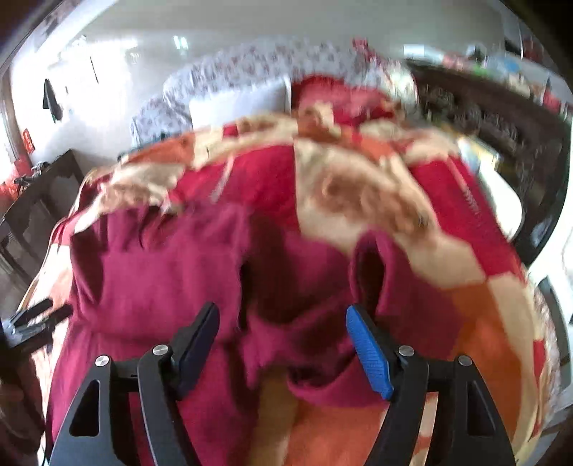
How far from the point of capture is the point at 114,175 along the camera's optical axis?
45.7 centimetres

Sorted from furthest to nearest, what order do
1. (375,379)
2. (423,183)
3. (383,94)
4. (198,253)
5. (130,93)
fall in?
(130,93)
(383,94)
(423,183)
(198,253)
(375,379)

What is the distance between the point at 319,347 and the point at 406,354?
94mm

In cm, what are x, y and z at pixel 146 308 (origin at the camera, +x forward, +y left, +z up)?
(21.4, 15.7, -7.1)

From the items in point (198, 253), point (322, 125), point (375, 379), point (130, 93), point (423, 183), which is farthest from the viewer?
point (130, 93)

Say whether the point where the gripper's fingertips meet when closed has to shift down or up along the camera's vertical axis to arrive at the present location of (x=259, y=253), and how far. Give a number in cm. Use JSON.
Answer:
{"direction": "up", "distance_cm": 3.0}

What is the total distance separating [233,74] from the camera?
0.663 meters

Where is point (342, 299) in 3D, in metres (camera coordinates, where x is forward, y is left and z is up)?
(0.178, -0.051, -0.044)

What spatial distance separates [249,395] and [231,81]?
3.138ft

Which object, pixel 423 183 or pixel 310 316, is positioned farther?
pixel 423 183

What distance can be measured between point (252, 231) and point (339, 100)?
27.41 inches

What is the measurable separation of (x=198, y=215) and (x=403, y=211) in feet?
1.013

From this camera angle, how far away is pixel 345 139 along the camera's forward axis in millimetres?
476

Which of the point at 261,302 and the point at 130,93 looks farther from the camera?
the point at 130,93

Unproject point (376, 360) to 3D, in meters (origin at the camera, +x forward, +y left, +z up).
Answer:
(0.070, -0.036, -0.043)

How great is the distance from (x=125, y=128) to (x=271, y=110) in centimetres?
109.8

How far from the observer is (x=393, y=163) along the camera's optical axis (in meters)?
0.368

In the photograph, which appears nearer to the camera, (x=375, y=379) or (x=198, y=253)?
(x=375, y=379)

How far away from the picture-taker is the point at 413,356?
64 mm

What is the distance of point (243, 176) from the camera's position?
1.155 feet

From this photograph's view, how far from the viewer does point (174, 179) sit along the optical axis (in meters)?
0.434

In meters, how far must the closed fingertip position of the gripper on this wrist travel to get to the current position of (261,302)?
0.048

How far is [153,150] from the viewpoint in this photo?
19.05 inches

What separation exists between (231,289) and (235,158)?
0.319m

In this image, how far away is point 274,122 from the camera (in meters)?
0.454

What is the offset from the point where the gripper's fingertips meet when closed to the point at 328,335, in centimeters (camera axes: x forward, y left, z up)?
(2.8, -3.4, -3.1)

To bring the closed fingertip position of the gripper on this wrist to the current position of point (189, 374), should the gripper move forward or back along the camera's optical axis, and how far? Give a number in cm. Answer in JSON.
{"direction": "back", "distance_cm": 6.3}
